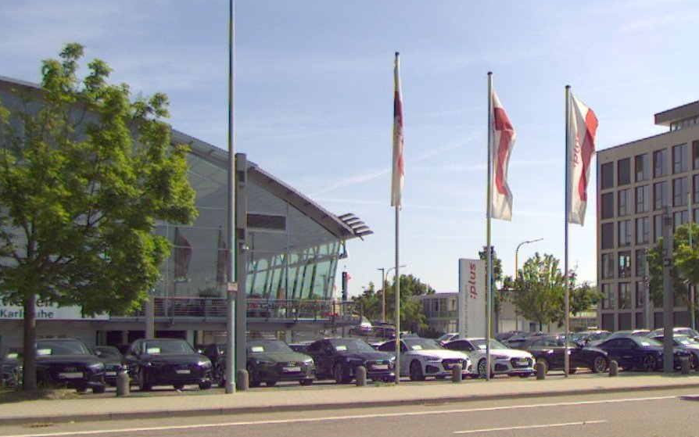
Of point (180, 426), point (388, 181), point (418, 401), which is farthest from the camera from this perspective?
point (388, 181)

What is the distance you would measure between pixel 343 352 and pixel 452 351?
144 inches

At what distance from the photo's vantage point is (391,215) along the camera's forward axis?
20.9 m

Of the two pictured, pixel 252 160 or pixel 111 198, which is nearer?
pixel 111 198

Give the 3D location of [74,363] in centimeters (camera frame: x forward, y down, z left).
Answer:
(1881, 339, 659)

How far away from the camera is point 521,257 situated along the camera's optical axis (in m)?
53.4

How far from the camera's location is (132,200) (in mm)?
16888

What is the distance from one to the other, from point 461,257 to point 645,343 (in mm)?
7801

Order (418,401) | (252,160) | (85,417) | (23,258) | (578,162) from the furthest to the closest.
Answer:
(252,160) → (578,162) → (23,258) → (418,401) → (85,417)

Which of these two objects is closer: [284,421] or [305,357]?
[284,421]

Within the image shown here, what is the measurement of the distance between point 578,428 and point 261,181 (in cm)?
3024

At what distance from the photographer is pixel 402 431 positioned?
10.3 m

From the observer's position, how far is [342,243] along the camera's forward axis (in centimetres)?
4216

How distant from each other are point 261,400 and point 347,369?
734cm

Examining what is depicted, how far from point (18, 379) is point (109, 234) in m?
3.59

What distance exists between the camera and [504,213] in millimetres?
23259

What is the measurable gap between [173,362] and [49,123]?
20.9 feet

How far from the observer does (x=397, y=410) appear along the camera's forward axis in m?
13.4

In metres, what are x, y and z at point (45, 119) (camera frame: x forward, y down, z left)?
(16.18, -1.84, 6.03)

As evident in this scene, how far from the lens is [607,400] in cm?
1462

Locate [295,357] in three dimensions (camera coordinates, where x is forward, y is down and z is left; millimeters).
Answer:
(21233, 3707, 1469)

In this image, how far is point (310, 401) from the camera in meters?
15.5
